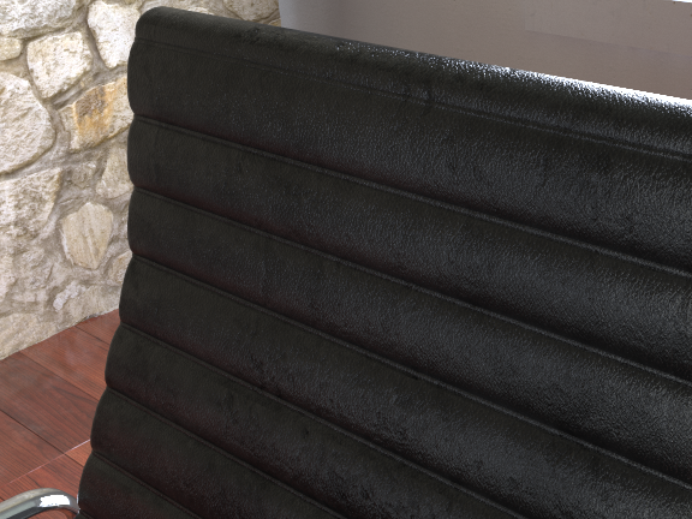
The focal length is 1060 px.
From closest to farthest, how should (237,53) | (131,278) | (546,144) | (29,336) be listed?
1. (546,144)
2. (237,53)
3. (131,278)
4. (29,336)

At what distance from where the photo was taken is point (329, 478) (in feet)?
2.11

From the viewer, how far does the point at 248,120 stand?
640mm

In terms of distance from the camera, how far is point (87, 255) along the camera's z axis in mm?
2490

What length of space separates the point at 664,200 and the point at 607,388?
0.33 feet

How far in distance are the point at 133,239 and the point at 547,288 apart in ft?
1.15

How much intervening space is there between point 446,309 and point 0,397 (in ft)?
6.14

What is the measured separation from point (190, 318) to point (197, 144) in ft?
0.39

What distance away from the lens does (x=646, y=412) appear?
0.49 meters

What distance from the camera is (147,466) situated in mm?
761

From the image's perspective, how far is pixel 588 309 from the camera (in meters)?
0.50

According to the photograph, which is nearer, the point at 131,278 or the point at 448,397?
the point at 448,397

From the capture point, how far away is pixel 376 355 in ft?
2.03

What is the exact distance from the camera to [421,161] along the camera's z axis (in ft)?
1.81

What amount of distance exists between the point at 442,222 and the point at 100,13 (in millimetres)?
1944

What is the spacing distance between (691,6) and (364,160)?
1.74 metres

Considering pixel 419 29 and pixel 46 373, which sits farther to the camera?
pixel 419 29

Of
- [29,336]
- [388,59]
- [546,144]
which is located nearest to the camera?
[546,144]

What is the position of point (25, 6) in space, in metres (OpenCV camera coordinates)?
(-0.65, -0.52, 2.23)

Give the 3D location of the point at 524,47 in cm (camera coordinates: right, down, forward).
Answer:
(42, -50, 247)

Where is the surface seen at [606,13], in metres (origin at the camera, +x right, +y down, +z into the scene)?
(0.56, -0.53, 2.27)

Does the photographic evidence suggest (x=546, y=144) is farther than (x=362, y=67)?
No

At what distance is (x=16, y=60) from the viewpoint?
225 centimetres
